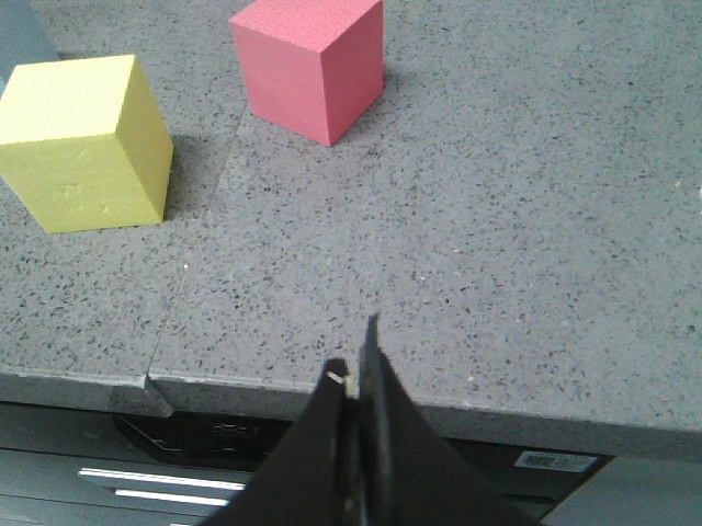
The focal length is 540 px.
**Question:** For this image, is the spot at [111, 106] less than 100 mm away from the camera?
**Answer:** no

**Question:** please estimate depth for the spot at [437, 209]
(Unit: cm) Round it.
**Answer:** 28 cm or so.

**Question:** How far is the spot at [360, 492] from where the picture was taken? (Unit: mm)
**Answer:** Around 99 mm.

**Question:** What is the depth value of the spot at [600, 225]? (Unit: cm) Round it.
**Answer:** That's 27 cm.

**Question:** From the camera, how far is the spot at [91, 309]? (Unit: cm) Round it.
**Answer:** Looks like 26 cm.

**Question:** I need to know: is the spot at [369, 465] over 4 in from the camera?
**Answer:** no

